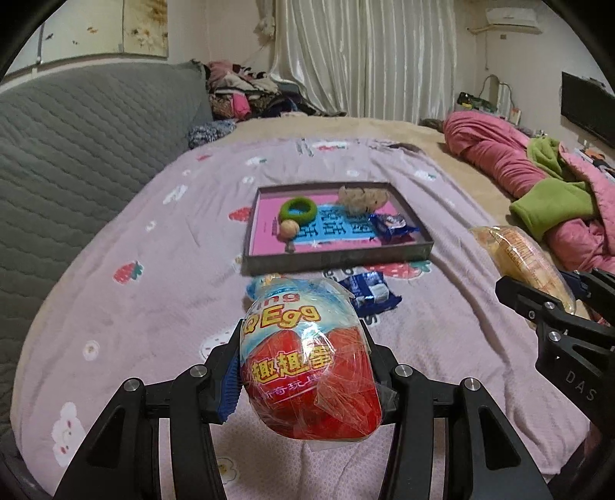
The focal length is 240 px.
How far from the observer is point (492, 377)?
0.623 feet

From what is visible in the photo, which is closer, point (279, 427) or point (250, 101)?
point (279, 427)

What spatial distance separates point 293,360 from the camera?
0.234ft

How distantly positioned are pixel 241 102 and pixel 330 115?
1008 millimetres

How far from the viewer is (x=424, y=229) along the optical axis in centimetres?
37.3

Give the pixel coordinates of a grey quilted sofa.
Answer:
[87,126]

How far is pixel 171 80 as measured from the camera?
0.85 metres

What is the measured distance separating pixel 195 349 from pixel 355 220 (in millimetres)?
350

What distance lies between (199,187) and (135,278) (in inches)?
13.16

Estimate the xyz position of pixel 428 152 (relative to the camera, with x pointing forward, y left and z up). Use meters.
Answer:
(0.823, -0.525, 0.470)

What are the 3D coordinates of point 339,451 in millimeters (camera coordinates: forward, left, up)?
(163, -32, -169)

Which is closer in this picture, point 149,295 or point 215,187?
point 149,295

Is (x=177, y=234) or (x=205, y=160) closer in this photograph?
(x=177, y=234)

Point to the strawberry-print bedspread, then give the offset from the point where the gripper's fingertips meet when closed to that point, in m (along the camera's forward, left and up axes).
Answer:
[126,293], offset (0.173, 0.285, -0.013)

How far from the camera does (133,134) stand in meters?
0.63

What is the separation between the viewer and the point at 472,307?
0.885ft

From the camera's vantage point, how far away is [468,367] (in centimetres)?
20.7

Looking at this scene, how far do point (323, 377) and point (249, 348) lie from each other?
1.13 inches

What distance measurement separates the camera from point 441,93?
79.79 inches
